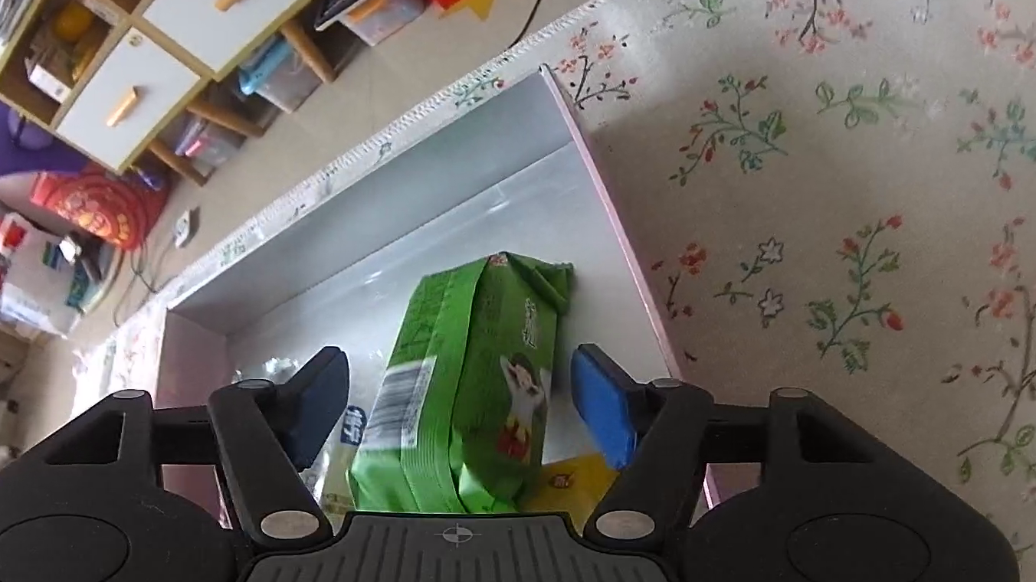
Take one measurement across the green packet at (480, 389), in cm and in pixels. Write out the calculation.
Actual span ≈ 5.0 cm
Edge pixels: (385, 372), (546, 401)
Span in pixels = √((546 − 385)² + (401 − 372)²) = 164 px
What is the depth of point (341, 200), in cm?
25.8
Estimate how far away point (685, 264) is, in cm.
18.9
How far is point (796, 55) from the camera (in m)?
0.195
